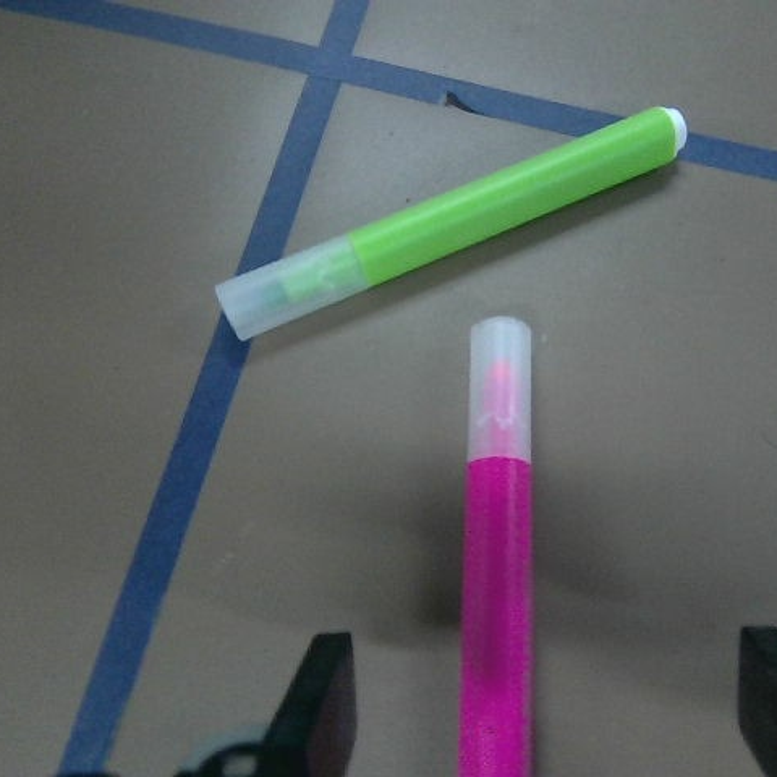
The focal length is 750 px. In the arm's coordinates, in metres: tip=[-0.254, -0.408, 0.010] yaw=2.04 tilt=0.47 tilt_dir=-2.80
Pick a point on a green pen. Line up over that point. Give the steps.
Green pen: at (377, 251)
Going straight down, the gripper lands at: (538, 659)
Offset right in the picture ~ -0.037 m
Offset up in the picture ~ 0.096 m
Picture right, in the arm's axes = (cos(yaw), sin(yaw)) = (cos(2.04), sin(2.04)) = (-0.452, 0.892)
Picture up, in the arm's axes = (-sin(yaw), cos(yaw)) = (-0.892, -0.452)
Move = offset right * picture right + offset up * picture up = -0.037 * (-0.452, 0.892) + 0.096 * (-0.892, -0.452) = (-0.069, -0.076) m
Target = tip + move = (-0.254, -0.408) + (-0.069, -0.076) = (-0.323, -0.484) m
Length of the move = sqrt((-0.069)**2 + (-0.076)**2) = 0.103 m
Lined up already (within 0.02 m)? 0.103 >= 0.02, so no
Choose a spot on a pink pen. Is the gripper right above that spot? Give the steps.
Pink pen: at (496, 546)
Going straight down, the gripper lands at: (538, 659)
Offset right in the picture ~ -0.009 m
Offset up in the picture ~ 0.024 m
Picture right, in the arm's axes = (cos(yaw), sin(yaw)) = (cos(2.04), sin(2.04)) = (-0.452, 0.892)
Picture up, in the arm's axes = (-sin(yaw), cos(yaw)) = (-0.892, -0.452)
Move = offset right * picture right + offset up * picture up = -0.009 * (-0.452, 0.892) + 0.024 * (-0.892, -0.452) = (-0.017, -0.019) m
Target = tip + move = (-0.254, -0.408) + (-0.017, -0.019) = (-0.271, -0.427) m
Length of the move = sqrt((-0.017)**2 + (-0.019)**2) = 0.025 m
Lined up (within 0.02 m)? 0.025 >= 0.02, so no
